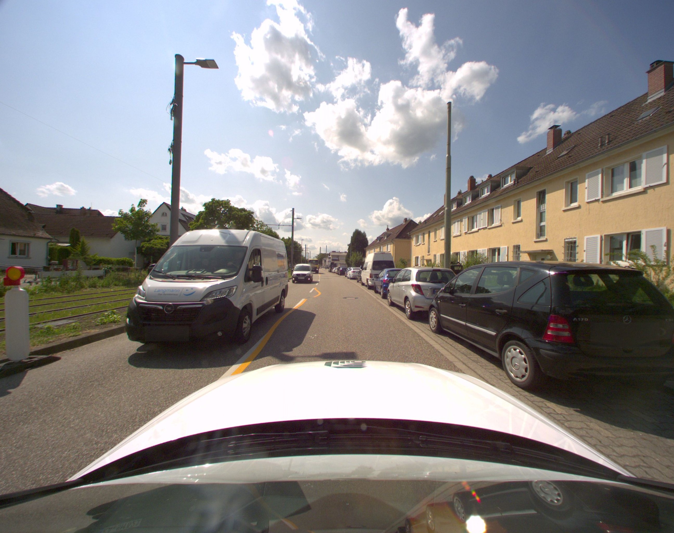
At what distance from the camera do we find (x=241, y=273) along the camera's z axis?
5484 millimetres

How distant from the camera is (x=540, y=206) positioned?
1445 centimetres

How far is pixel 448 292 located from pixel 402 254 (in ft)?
131

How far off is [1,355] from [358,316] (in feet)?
22.8

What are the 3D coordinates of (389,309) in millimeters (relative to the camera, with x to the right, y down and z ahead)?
(1686, 1550, 8850)

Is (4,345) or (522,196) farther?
(522,196)

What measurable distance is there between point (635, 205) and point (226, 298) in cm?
1485

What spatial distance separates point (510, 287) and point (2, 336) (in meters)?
9.81

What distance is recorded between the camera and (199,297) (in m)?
4.50

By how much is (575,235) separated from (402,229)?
33257mm

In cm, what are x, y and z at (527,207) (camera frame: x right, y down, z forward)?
(1118, -342, 1518)

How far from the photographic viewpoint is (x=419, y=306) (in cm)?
690

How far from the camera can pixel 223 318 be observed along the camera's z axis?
4.83m

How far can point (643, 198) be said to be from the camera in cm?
956

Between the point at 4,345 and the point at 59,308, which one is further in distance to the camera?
the point at 59,308

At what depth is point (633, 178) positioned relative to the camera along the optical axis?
399 inches

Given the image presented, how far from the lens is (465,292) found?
4.61 meters

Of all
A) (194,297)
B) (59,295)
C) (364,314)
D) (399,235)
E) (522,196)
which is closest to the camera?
(194,297)

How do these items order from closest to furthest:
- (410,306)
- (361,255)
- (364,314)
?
(410,306) → (364,314) → (361,255)

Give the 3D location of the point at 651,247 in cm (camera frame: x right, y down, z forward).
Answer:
(1112, -61, 906)

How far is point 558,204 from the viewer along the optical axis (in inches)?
516

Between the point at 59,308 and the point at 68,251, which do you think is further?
the point at 68,251

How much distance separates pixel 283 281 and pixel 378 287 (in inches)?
236
